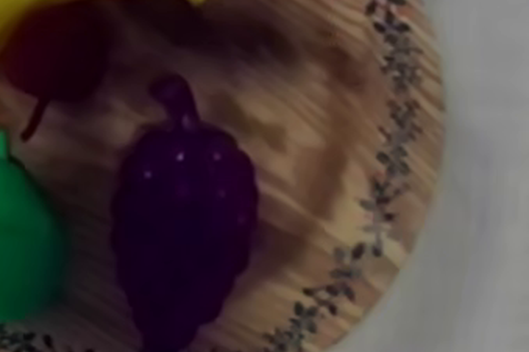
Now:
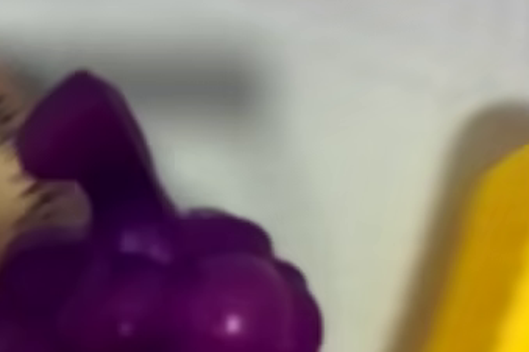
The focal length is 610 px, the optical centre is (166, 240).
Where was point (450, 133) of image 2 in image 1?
out of view
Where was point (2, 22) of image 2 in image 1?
out of view
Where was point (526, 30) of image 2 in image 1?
out of view
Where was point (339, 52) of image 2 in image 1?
out of view
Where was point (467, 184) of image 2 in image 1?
out of view
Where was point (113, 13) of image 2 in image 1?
out of view
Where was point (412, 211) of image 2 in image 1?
out of view
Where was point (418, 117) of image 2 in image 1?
out of view
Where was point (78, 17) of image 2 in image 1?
out of view
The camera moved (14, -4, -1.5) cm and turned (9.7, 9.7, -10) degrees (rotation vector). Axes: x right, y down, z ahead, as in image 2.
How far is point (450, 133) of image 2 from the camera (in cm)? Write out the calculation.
Match in image 1: out of view, so can't triangulate
Estimated depth ≈ 32.4 cm
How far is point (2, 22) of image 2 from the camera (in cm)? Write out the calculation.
Match in image 1: out of view, so can't triangulate
Estimated depth ≈ 31.2 cm
